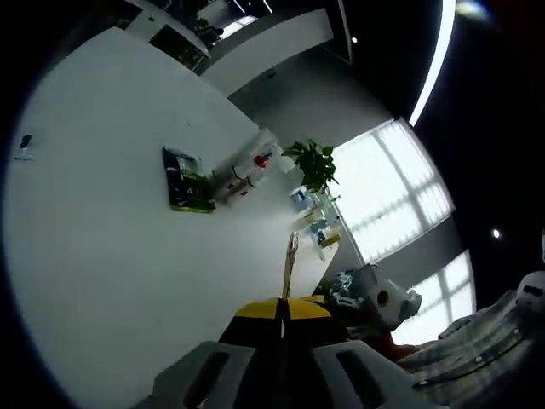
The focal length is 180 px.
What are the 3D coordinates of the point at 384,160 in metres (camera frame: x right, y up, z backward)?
(1.518, 0.801, -2.228)

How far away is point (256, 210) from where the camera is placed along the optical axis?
55.3 cm

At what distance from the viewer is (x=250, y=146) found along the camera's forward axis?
0.34 metres

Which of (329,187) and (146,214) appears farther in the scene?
(329,187)

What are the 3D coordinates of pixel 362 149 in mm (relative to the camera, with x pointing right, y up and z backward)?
(1211, 976, -2343)

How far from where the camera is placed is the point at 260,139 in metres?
0.33

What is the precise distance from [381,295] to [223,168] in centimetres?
38.1

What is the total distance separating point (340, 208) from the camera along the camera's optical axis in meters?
2.45

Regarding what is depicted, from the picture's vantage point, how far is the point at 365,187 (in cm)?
233.1

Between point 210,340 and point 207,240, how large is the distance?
0.17 metres

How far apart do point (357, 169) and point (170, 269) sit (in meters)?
2.61

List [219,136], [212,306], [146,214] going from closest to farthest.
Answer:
[146,214] < [212,306] < [219,136]

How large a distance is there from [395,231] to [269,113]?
2748 millimetres

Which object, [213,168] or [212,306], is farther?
[213,168]

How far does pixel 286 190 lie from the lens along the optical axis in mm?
1010

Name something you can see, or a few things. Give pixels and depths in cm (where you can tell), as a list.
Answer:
- dark green packet (186, 180): 31.7 cm
- white table (93, 248)
- leafy plant (313, 164): 110.1 cm

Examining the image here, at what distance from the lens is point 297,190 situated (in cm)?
112.9

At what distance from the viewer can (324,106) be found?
2.46 m
